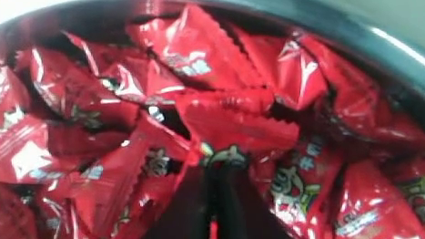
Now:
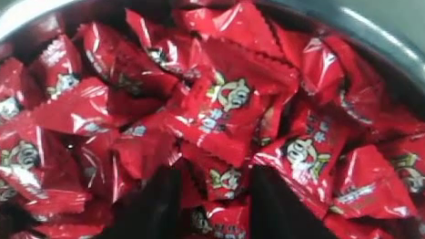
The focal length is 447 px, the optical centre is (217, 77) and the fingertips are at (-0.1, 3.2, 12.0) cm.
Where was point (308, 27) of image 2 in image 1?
[278, 30]
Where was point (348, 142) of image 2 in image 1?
[342, 169]
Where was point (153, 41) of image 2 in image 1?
[101, 68]
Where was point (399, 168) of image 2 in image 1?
[411, 195]
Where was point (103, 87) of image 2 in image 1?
[40, 126]
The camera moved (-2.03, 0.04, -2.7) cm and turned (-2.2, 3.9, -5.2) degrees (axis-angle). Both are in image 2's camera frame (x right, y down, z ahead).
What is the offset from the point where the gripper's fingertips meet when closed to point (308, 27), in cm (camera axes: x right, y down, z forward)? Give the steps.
Match in image 1: (278, 30)
Lens distortion: small
Without the rotation = (278, 30) rotated by (2.2, -3.9, 5.2) degrees = (252, 17)
Shift in x = 252 − 308 = -56 px
Pixels from centre = 252 − 217 = 35 px
Depth = (focal length × move right − pixels from centre × move ahead) ÷ shift = (447 × (-2.03) − 35 × (-2.7)) ÷ (-56) = (-907.41 − (-94.5)) ÷ (-56) = -812.91 ÷ (-56) = 14.5 cm
Right of the camera = (x − centre x) × depth ÷ focal length = (308 − 217) × 14.5 ÷ 447 = 3.0 cm
Down from the camera = (y − centre y) × depth ÷ focal length = (27 − 77) × 14.5 ÷ 447 = -1.6 cm
Offset = (right, down, depth) − fingertips = (3.0, -1.6, 14.5) − (-0.1, 3.2, 12.0) = (3.1, -4.8, 2.5) cm
Between the fingers? no
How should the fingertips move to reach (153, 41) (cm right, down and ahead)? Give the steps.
Match in image 1: (101, 68)
Lens distortion: small
Without the rotation = (101, 68) rotated by (2.2, -3.9, 5.2) degrees = (70, 38)
Shift in x = 70 − 153 = -83 px
Pixels from centre = 70 − 217 = -147 px
Depth = (focal length × move right − pixels from centre × move ahead) ÷ shift = (447 × (-2.03) − (-147) × (-2.7)) ÷ (-83) = (-907.41 − 396.9) ÷ (-83) = -1304.31 ÷ (-83) = 15.7 cm
Right of the camera = (x − centre x) × depth ÷ focal length = (153 − 217) × 15.7 ÷ 447 = -2.2 cm
Down from the camera = (y − centre y) × depth ÷ focal length = (41 − 77) × 15.7 ÷ 447 = -1.3 cm
Offset = (right, down, depth) − fingertips = (-2.2, -1.3, 15.7) − (-0.1, 3.2, 12.0) = (-2.1, -4.5, 3.7) cm
Between the fingers? no
